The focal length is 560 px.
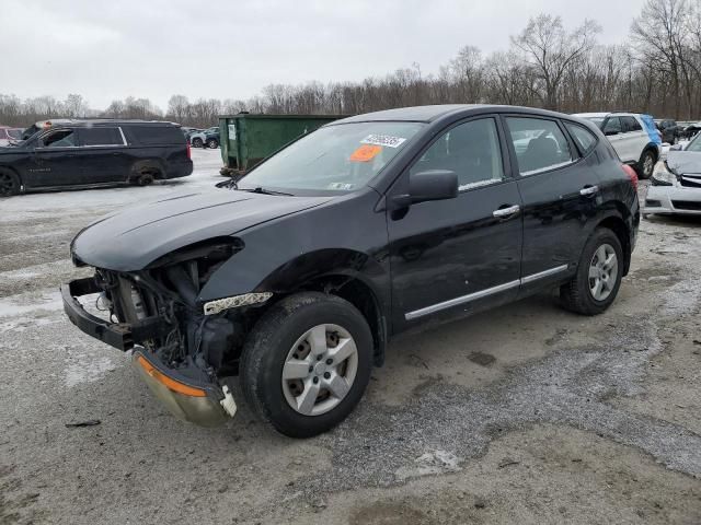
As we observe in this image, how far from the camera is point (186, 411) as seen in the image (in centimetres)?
255

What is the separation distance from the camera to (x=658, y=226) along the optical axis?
8531 mm

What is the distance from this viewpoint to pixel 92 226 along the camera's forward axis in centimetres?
336

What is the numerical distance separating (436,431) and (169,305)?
1539mm

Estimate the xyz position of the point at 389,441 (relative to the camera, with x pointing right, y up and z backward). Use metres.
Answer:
(0.20, -0.93, -2.93)

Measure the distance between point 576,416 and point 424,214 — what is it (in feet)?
4.63

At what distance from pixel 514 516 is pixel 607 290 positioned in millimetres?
2887

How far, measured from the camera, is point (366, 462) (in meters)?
2.76

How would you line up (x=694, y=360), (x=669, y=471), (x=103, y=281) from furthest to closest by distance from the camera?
1. (x=694, y=360)
2. (x=103, y=281)
3. (x=669, y=471)

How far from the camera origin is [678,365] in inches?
147

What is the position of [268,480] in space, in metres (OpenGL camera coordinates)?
(-0.38, -1.03, -2.64)

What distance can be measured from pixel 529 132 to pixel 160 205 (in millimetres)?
2665

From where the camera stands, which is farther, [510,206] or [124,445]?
[510,206]

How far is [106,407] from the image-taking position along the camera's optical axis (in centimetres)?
334

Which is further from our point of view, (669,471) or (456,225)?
(456,225)

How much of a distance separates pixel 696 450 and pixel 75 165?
558 inches

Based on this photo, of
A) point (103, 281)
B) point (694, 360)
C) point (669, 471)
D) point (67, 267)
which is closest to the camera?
point (669, 471)

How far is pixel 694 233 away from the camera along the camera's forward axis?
315 inches

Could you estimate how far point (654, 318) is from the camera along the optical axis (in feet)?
15.1

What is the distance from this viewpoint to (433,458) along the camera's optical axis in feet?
9.09

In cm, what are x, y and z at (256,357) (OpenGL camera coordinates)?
(-44, -45, -267)

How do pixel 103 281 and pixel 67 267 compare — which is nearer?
pixel 103 281

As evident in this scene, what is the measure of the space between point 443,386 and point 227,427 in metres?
1.35
